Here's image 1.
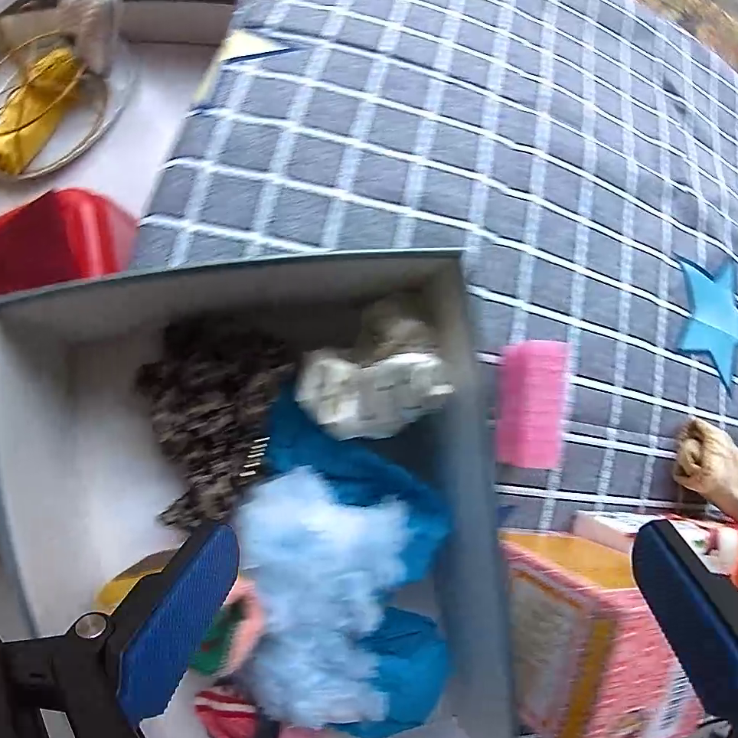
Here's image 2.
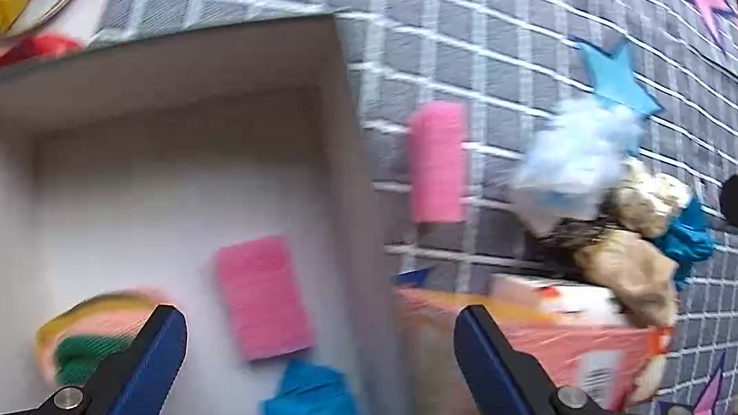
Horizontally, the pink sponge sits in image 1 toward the right.
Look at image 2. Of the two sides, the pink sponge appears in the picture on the left.
